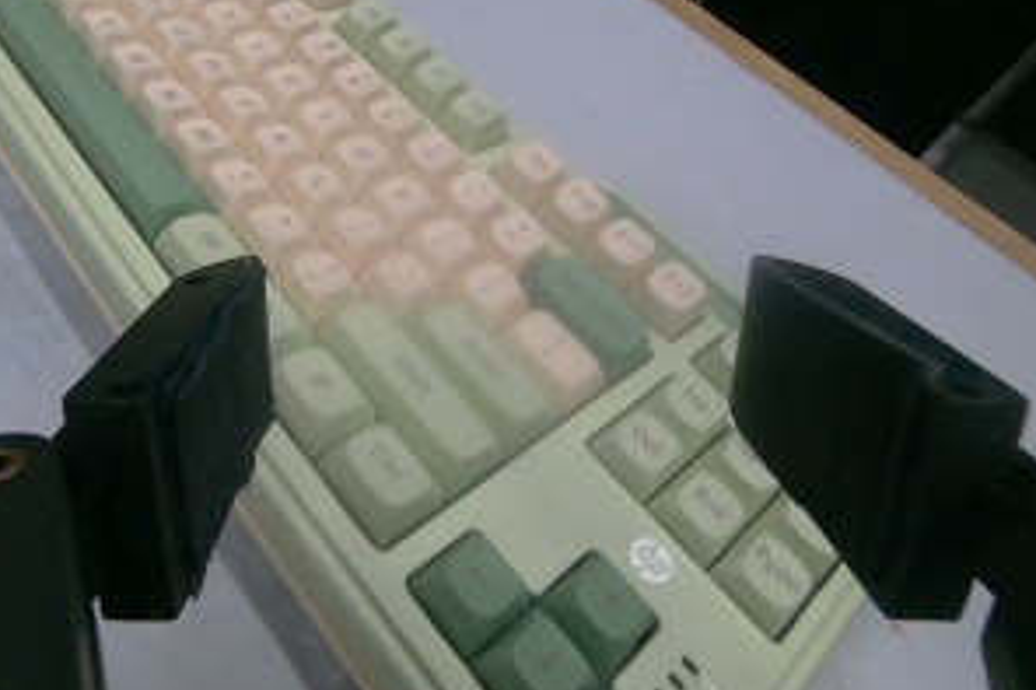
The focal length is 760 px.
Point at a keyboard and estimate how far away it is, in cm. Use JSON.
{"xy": [533, 534], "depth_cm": 16.3}
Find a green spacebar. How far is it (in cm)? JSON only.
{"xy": [138, 173], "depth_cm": 19.2}
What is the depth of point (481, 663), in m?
0.14
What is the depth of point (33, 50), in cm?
21.3
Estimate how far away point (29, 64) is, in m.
0.21
